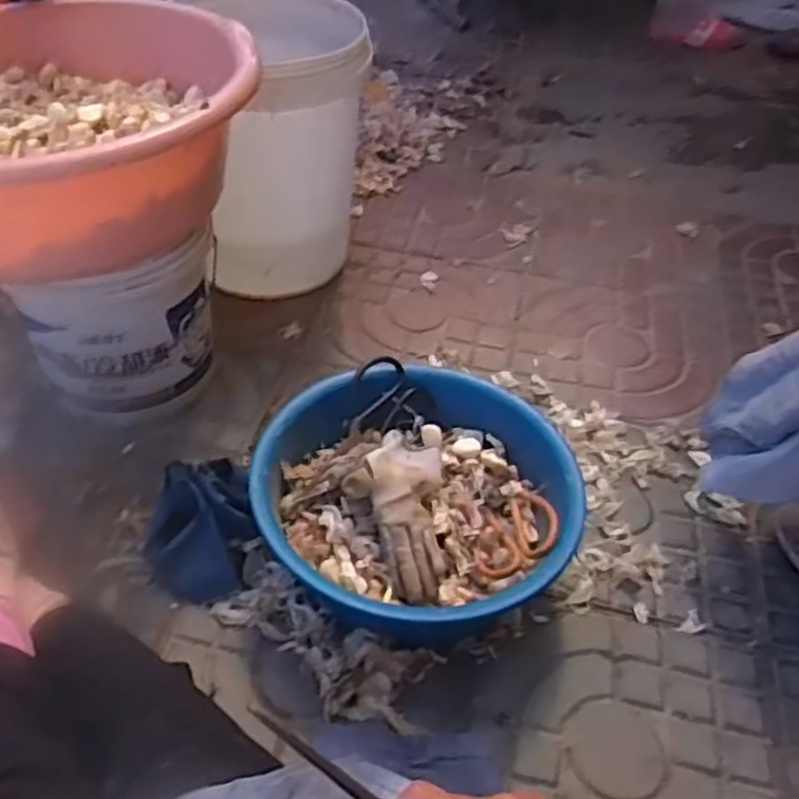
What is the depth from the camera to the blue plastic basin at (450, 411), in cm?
85.2
